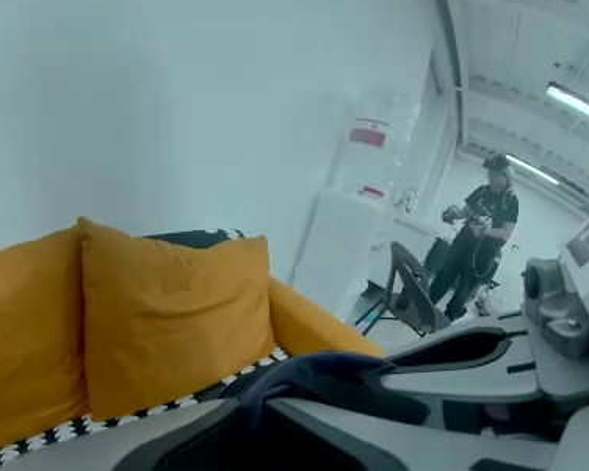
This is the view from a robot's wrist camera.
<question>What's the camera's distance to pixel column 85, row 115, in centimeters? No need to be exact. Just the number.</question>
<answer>34</answer>
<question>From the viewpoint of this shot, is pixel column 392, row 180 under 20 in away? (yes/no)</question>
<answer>No.</answer>
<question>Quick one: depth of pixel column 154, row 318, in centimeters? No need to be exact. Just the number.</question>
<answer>36</answer>
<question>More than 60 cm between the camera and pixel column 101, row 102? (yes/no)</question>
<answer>No.</answer>
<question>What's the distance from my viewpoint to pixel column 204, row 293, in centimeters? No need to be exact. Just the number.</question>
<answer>47</answer>
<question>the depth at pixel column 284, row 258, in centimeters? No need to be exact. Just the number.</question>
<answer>107</answer>
